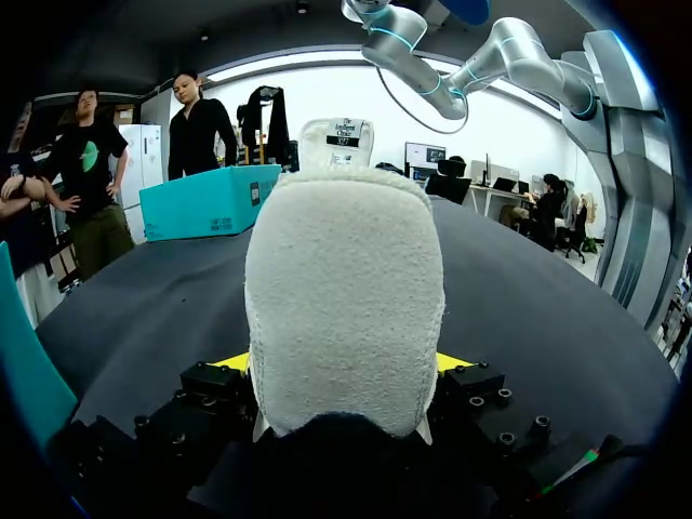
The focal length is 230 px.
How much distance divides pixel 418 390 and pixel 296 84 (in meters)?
3.608

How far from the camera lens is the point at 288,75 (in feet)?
7.853

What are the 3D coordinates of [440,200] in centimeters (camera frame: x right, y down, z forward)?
(38.6, -25.7, 83.3)

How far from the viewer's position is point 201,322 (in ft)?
0.580

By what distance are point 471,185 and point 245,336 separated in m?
3.187

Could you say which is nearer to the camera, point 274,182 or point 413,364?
point 413,364

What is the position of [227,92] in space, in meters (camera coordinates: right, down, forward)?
(-1.839, -2.721, 2.479)

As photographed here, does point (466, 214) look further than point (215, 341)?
Yes

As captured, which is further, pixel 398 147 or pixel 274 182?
pixel 398 147

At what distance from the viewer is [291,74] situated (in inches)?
93.97

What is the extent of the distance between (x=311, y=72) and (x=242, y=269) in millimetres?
3469

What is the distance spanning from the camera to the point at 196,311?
0.629 feet

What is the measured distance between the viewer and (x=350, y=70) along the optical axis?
235.6 centimetres

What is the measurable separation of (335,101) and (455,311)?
3295 millimetres

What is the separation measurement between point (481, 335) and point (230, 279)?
273 millimetres

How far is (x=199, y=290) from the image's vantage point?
0.229 metres

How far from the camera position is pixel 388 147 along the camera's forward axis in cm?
278.6

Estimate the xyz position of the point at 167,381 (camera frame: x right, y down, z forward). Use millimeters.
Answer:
(-128, 84, 112)

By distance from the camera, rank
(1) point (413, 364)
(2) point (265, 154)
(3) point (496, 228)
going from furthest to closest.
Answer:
(2) point (265, 154), (3) point (496, 228), (1) point (413, 364)

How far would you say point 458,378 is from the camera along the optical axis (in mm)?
65

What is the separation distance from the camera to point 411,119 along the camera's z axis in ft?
8.548

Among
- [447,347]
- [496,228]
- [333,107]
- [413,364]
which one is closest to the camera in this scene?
[413,364]

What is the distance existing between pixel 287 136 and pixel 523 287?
8.152ft
